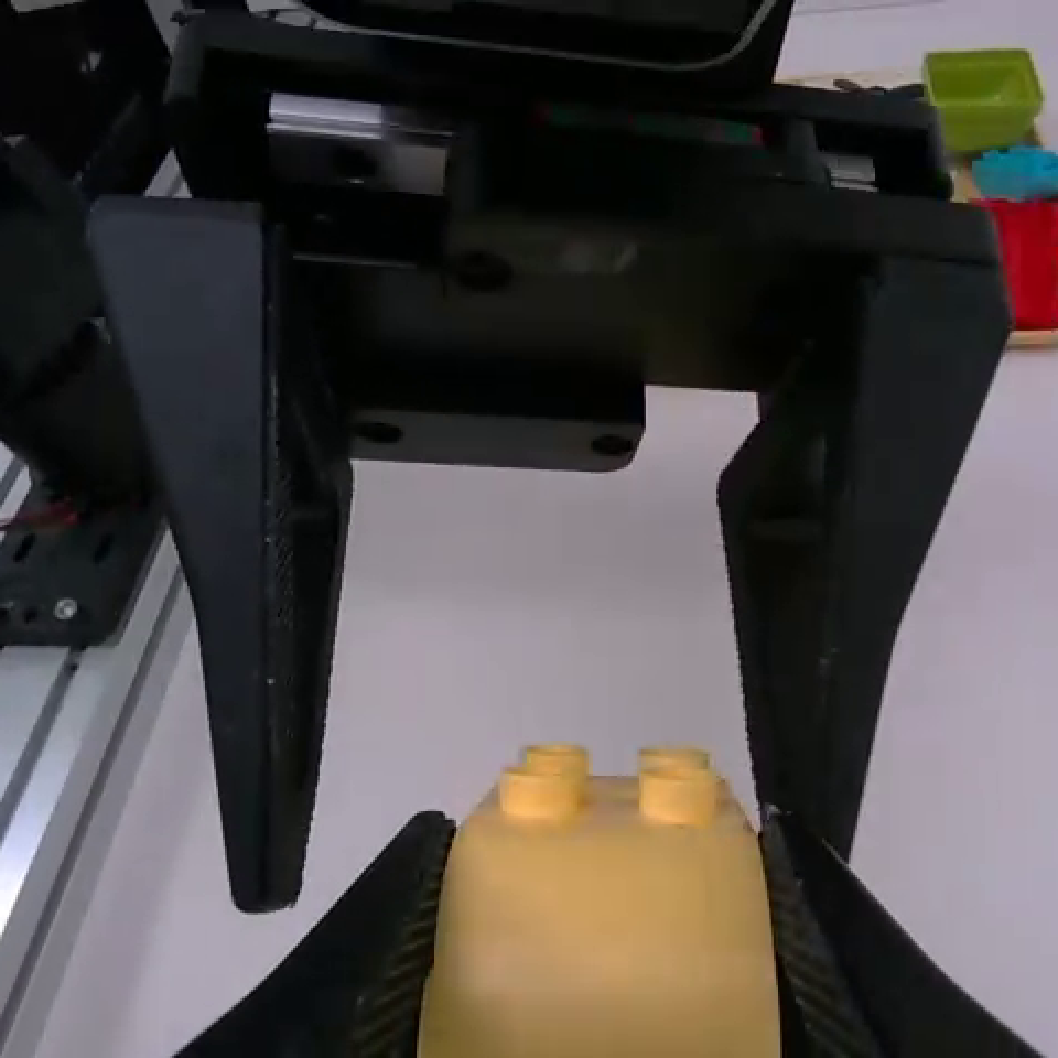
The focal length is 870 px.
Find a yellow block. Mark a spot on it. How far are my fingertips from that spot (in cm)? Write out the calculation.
Where the fingertips would meet: pixel (601, 856), depth ≈ 9.5 cm
Yellow block: pixel (605, 902), depth ≈ 7.9 cm
Ahead = object depth − fingertip depth = 7.9 − 9.5 = -1.6 cm
Right of the fingertips ≈ 0.0 cm
Down from the fingertips ≈ -0.1 cm
Straight-line distance = √(ahead² + right² + down²) = √((-1.6)² + 0.0² + (-0.1)²) = 1.6 cm
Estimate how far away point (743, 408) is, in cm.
45.3
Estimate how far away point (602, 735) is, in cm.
36.3
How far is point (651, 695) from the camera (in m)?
0.371
